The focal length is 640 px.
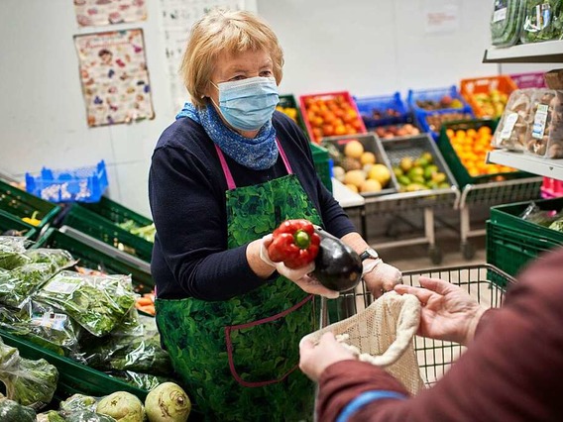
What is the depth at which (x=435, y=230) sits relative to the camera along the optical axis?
20.9ft

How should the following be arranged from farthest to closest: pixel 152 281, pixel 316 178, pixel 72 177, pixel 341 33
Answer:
pixel 341 33 > pixel 72 177 > pixel 152 281 > pixel 316 178

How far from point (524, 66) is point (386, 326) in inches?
225

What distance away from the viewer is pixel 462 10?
243 inches

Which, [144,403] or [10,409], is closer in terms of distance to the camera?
[10,409]

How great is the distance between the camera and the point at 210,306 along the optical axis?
1.88 m

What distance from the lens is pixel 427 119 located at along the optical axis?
5.82 meters

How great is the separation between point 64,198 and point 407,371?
3.16 m

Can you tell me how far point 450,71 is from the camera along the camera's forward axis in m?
6.32

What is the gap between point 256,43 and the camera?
1828 mm

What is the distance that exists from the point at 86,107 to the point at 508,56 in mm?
3031

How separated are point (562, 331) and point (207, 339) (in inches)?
52.5

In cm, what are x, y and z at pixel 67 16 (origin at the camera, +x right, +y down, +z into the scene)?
(-146, -133, 441)

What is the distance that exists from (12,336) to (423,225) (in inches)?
189

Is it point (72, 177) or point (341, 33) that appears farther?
point (341, 33)

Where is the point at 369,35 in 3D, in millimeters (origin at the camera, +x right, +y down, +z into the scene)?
(832, -1669, 6089)

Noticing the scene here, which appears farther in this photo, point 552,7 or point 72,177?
point 72,177

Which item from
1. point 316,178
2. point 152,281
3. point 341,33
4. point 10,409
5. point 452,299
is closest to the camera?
point 452,299

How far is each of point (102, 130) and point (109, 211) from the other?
0.60 metres

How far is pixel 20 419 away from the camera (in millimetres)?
1790

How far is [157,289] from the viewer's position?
2016mm

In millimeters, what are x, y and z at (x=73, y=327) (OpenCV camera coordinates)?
(-730, 409, 2262)

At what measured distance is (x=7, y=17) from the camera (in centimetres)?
437
